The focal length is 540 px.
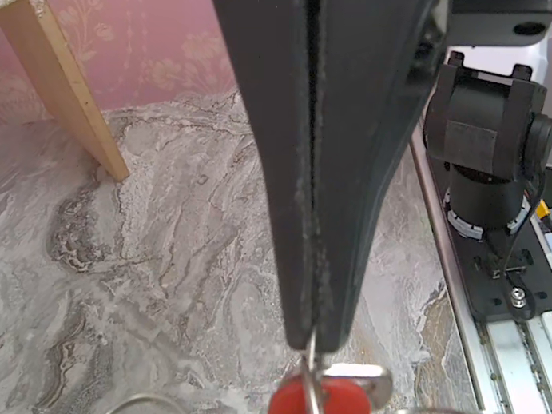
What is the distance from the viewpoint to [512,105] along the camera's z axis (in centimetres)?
34.3

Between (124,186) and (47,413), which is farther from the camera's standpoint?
(124,186)

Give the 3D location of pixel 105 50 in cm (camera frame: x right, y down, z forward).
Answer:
(-21.9, -19.3, 72.2)

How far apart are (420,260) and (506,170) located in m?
0.123

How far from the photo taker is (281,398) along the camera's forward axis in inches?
4.50

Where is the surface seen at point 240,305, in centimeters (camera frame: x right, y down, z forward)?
(-2.7, 7.6, 46.5)

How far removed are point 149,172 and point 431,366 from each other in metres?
0.358

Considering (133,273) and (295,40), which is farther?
(133,273)

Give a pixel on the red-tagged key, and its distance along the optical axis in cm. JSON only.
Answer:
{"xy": [345, 410], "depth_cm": 10.9}

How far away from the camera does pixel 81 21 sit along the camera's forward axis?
69.5 cm

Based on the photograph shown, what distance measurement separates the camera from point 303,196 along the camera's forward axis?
0.095 m

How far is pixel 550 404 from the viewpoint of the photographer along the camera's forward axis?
1.183 ft

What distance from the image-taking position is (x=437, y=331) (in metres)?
0.411

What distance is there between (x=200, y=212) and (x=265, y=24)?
1.516 feet

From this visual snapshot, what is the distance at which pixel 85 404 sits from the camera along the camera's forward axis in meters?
0.436

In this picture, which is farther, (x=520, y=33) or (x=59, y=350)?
(x=59, y=350)

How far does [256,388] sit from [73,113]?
0.341 meters

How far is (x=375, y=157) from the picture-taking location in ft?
0.303
